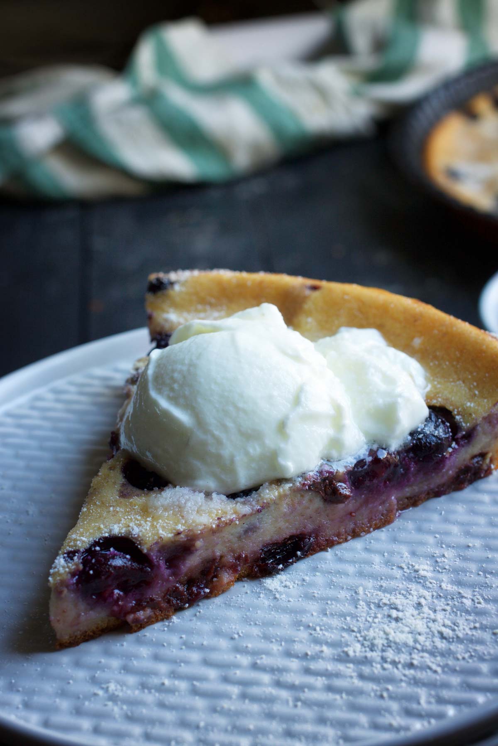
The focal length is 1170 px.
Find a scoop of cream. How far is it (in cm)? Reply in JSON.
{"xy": [266, 402], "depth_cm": 23.6}
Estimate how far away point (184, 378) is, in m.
0.239
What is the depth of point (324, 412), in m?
0.237
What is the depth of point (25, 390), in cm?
28.3
